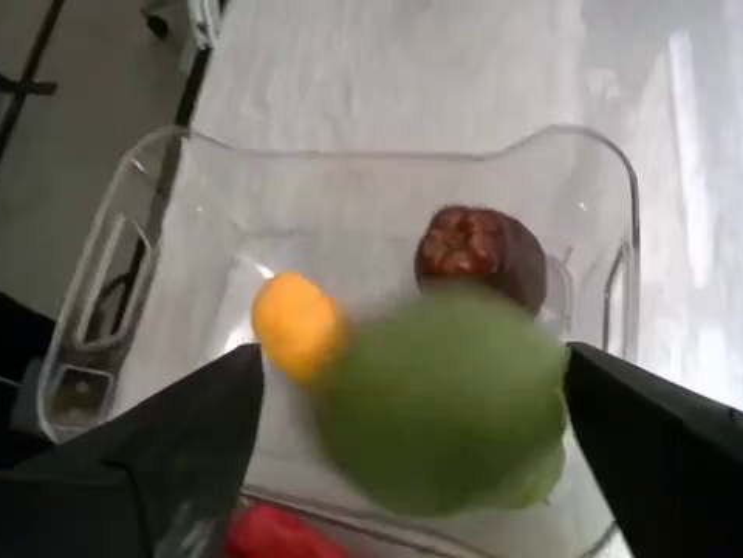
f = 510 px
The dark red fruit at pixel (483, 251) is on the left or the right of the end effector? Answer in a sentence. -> In the photo, the dark red fruit at pixel (483, 251) is found to the right of the gripper.
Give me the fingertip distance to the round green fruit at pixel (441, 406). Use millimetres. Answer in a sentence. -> The round green fruit at pixel (441, 406) is located 9 millimetres from the end effector's fingertips.
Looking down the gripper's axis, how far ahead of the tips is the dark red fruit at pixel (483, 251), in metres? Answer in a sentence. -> Along the tool axis, the dark red fruit at pixel (483, 251) sits beyond the tool tip by 0.140 metres.
